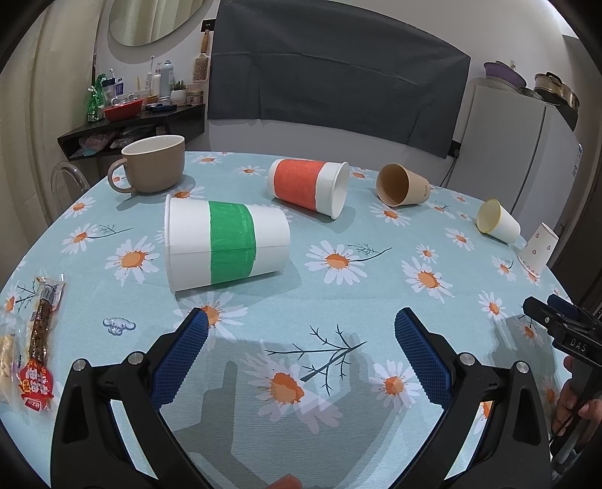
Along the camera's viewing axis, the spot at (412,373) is 0.137 m out.
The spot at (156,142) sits 0.292 m from the camera.
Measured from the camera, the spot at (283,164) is 0.276 m away.
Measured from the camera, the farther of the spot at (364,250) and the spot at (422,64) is the spot at (422,64).
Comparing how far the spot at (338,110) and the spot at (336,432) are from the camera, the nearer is the spot at (336,432).
